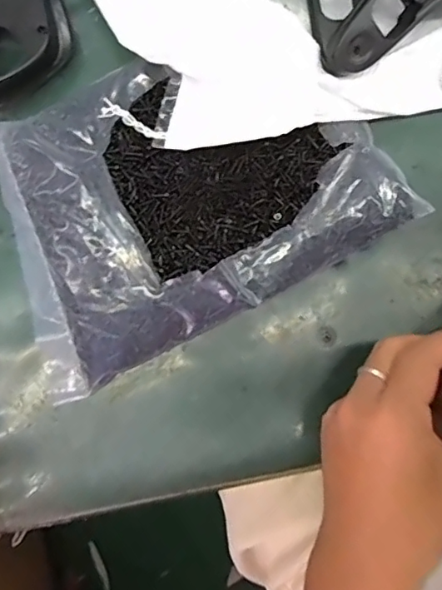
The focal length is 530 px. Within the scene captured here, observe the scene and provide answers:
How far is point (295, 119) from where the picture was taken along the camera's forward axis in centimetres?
35.6

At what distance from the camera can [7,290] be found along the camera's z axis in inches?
16.10

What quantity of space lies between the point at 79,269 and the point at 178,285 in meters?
0.073

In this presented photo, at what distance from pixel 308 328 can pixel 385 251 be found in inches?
3.32

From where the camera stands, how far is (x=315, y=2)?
382 millimetres

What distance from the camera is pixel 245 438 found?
1.316 feet

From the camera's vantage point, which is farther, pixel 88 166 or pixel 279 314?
pixel 279 314

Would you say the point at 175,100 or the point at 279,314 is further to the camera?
the point at 279,314

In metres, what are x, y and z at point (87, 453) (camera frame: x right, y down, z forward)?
(-0.095, 0.110, 0.393)

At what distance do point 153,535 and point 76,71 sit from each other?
3.242ft

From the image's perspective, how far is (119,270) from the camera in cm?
37.3

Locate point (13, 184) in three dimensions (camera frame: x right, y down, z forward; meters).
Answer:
(-0.159, -0.085, 0.389)

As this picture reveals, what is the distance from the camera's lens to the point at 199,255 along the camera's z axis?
1.256ft

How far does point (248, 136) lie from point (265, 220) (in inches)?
2.81

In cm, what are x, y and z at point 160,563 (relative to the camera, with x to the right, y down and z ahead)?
(-12.2, 51.4, 112.5)

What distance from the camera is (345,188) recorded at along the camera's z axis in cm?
38.9

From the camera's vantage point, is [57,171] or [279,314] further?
[279,314]

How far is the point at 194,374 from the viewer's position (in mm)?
405

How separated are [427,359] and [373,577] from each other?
5.12 inches

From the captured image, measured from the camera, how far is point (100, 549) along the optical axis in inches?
43.18

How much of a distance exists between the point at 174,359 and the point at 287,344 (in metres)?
0.086
